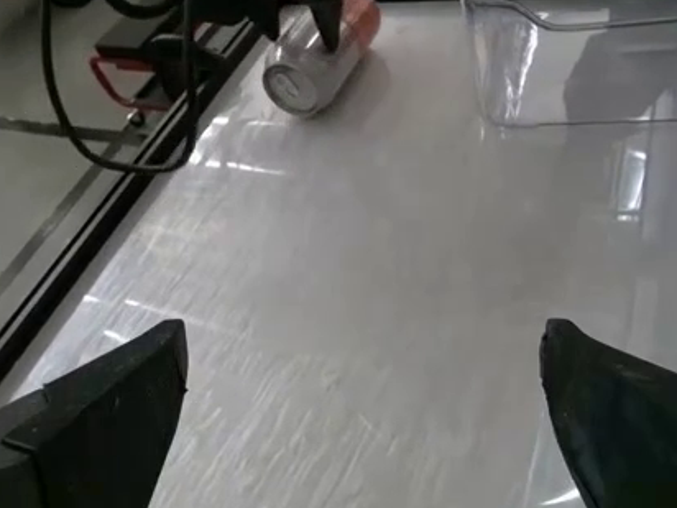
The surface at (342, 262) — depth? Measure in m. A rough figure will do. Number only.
0.37
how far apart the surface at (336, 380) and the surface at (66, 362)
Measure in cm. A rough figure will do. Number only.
20
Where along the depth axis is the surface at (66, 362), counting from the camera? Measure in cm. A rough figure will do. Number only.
37
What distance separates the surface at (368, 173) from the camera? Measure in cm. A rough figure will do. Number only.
42
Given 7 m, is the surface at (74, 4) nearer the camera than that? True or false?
True
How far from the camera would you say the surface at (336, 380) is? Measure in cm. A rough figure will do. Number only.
32
